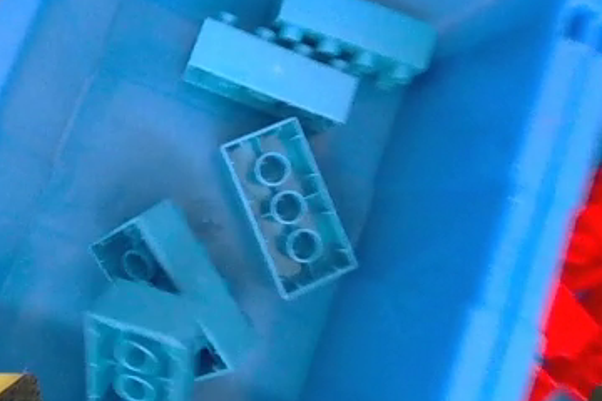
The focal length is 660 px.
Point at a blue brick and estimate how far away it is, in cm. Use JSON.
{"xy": [290, 211], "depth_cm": 26.1}
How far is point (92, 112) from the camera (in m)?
0.259
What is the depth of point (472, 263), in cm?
18.8
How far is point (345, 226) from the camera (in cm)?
28.3
